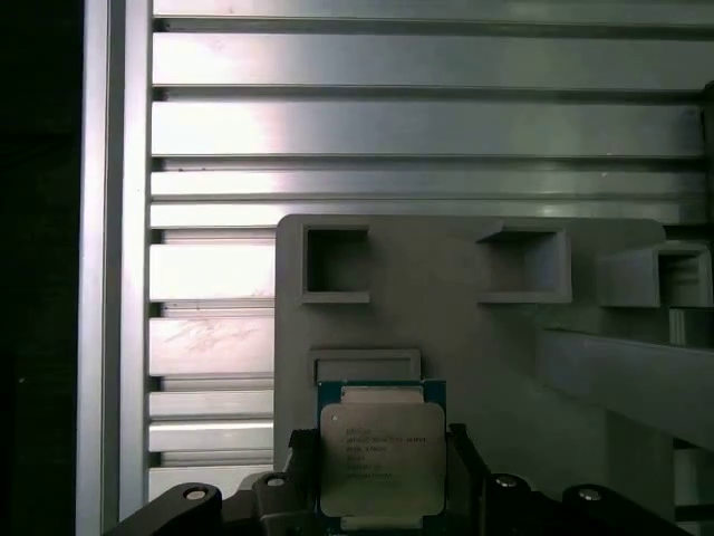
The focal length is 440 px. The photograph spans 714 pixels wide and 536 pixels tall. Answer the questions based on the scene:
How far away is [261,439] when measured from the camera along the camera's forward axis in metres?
0.238

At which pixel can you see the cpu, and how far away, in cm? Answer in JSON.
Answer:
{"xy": [382, 459], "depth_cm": 14.8}

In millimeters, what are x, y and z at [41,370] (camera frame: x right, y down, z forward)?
(-744, 232, 1041)

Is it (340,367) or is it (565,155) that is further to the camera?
(565,155)

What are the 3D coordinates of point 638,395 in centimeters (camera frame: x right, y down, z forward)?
(10.5, 4.6, 16.2)

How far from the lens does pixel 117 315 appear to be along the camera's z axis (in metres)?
0.239

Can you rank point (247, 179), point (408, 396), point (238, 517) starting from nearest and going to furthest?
point (238, 517) < point (408, 396) < point (247, 179)

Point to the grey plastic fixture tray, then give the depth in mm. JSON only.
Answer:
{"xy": [445, 290], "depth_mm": 240}

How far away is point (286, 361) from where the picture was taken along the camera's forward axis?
23.3 centimetres

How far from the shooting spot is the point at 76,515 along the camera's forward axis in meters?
0.230

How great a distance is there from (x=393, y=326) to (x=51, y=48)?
1.243 m

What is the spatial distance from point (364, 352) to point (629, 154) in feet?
0.633

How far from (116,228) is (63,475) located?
109.1 centimetres

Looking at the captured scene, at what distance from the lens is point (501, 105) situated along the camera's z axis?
254 mm

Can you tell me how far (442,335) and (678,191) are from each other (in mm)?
166

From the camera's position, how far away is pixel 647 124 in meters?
0.258

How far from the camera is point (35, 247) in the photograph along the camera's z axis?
1.049 m

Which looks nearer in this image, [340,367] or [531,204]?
[340,367]

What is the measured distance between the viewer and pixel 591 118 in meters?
0.256
